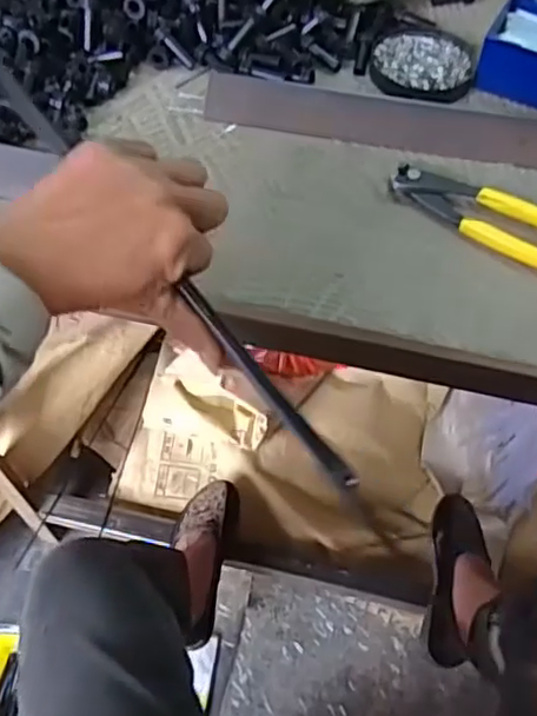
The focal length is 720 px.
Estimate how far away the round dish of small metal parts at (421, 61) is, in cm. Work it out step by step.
Edges: (368, 67), (474, 67)
Actual size ≈ 8.7 cm
Size in pixels = 474 − 368 = 106 px
Distance = focal length × actual size ÷ size in pixels = 720 × 8.7 ÷ 106 = 59.1 cm
